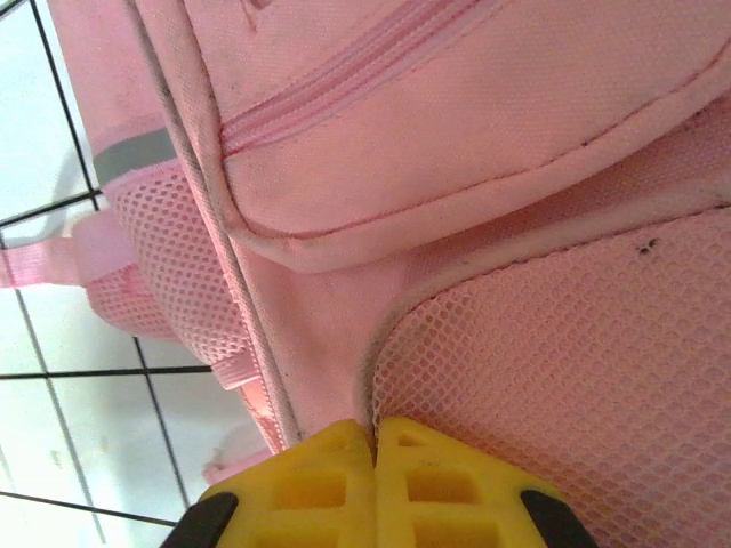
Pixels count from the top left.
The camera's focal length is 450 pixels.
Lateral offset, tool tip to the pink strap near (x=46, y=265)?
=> Left by 0.190 metres.
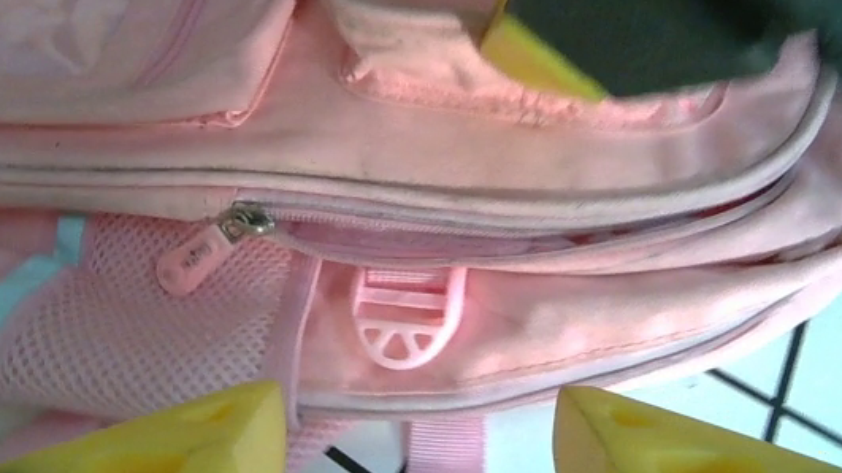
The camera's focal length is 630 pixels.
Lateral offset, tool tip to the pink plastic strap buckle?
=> Left by 0.003 metres.
